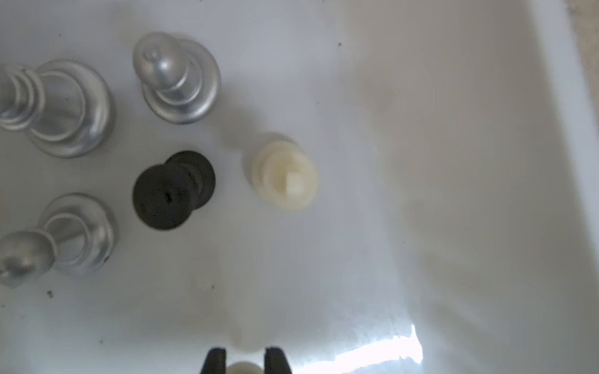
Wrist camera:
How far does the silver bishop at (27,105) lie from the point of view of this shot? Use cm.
7.9
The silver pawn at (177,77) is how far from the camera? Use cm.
8.5
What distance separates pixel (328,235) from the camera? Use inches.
5.0
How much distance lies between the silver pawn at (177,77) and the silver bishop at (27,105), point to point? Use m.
0.037
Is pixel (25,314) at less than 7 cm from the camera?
No.
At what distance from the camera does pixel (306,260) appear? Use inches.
5.0
